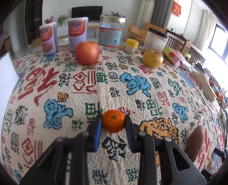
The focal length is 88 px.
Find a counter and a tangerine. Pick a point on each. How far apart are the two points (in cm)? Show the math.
Counter: pixel (99, 88), depth ≈ 16.4 cm
Tangerine: pixel (113, 121), depth ≈ 10.4 cm
Offset across the image ≈ 5.1 cm
Depth offset = 16.4 − 10.4 = 6.0 cm
Straight-line distance = √(offset across the image² + depth offset²) = √(5.1² + 6.0²) = 7.9 cm
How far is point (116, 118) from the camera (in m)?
0.106
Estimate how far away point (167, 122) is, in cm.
13.6
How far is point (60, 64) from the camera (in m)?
0.201
